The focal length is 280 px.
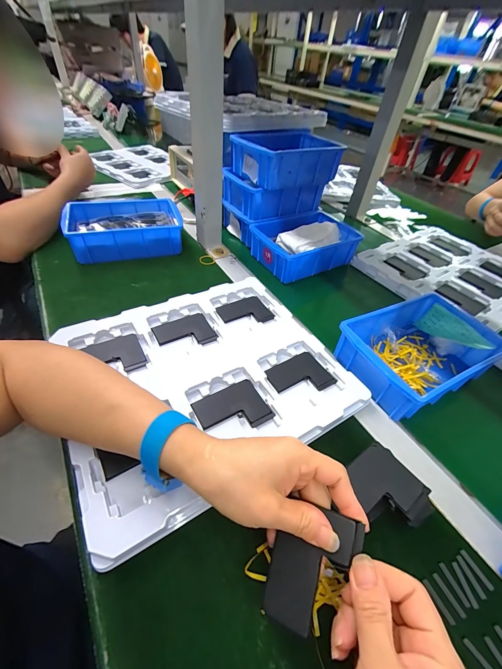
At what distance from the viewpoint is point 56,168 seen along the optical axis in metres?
0.68

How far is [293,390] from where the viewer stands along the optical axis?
0.35m

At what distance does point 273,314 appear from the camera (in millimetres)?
450

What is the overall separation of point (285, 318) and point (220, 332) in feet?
0.34

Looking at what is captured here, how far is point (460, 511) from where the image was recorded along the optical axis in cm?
28.5

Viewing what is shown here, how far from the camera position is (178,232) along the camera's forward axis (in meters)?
0.52

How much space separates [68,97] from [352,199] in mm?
1876

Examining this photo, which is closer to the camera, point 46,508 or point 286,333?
point 286,333

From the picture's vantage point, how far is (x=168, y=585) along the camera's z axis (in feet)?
0.73

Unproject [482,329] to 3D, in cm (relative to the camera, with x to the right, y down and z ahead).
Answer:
(33.1, -0.7, 40.2)

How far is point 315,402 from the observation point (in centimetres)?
34.1

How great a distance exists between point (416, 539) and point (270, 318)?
0.31 metres

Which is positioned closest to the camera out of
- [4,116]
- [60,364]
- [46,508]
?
[60,364]

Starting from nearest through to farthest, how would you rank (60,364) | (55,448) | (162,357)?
(60,364), (162,357), (55,448)

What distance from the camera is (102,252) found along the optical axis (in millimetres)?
501

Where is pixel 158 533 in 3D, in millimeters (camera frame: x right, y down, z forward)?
(-78, 166, 235)

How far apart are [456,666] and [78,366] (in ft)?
1.06

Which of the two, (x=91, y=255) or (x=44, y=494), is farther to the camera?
(x=44, y=494)

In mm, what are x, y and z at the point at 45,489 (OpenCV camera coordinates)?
(-646, 488, 886)

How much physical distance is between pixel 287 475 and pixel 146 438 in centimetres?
11.0

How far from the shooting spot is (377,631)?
0.527 feet

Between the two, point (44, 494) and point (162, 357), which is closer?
point (162, 357)

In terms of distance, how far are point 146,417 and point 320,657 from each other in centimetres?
21.5
